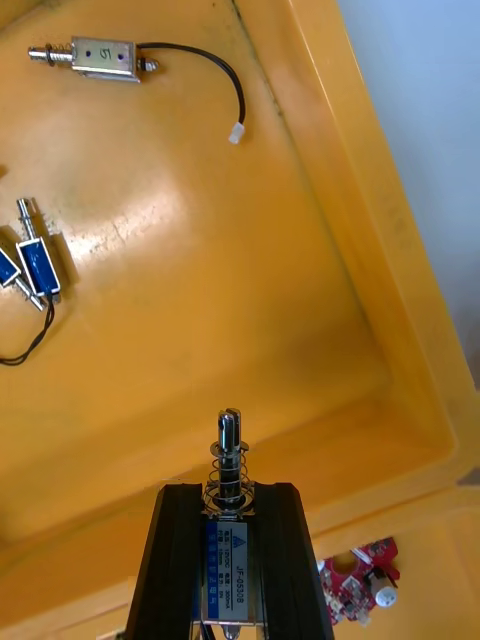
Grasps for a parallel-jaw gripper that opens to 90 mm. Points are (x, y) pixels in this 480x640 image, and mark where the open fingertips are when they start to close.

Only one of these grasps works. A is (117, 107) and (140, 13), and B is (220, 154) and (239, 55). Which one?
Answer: A

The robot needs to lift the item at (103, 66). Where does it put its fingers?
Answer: [[129, 112], [149, 9]]

